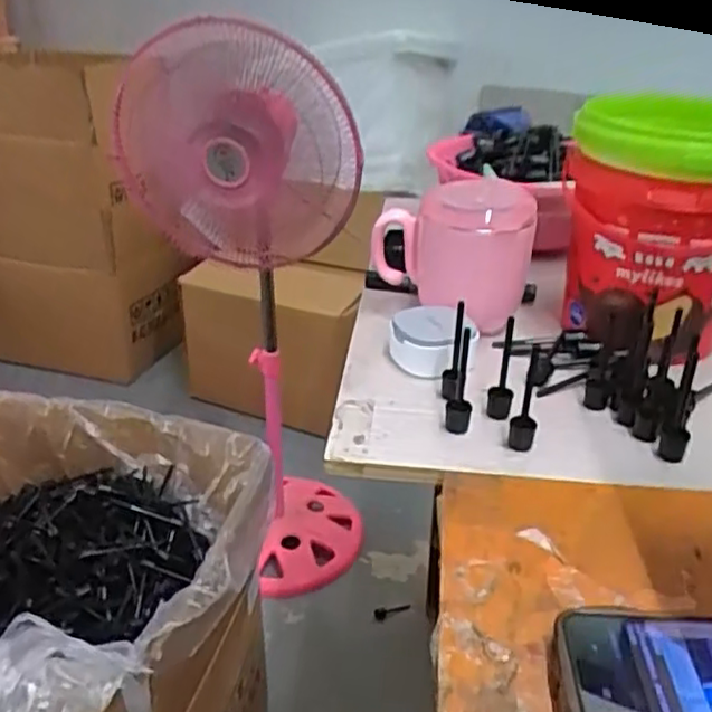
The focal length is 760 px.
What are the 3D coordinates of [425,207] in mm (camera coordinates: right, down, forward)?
(48, -102, 520)

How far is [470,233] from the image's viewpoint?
495 mm

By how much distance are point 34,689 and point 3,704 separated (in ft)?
0.088

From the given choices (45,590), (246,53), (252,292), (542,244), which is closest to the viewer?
(542,244)

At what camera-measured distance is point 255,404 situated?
5.679ft

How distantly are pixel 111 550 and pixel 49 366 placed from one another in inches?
47.62

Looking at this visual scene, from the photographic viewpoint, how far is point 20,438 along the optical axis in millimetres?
969

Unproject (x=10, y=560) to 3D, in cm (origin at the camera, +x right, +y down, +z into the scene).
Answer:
(-37.3, 22.1, 81.7)

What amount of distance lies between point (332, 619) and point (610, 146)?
95.1cm

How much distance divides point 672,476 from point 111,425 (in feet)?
2.296

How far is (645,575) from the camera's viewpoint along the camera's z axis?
330mm

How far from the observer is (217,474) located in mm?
890

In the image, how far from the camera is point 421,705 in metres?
1.051

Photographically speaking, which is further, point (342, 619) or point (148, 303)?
point (148, 303)

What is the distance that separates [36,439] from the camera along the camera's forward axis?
3.161ft

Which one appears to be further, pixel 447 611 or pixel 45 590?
pixel 45 590

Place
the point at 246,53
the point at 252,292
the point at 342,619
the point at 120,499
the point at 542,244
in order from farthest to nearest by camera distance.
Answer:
the point at 252,292, the point at 342,619, the point at 246,53, the point at 120,499, the point at 542,244

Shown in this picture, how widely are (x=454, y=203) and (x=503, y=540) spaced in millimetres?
249

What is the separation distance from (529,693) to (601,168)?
12.65 inches

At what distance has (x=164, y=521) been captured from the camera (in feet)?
2.896

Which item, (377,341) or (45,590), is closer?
(377,341)

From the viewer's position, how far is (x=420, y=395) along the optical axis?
1.557ft

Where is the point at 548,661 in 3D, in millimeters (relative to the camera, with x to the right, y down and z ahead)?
(74, 117, 290)
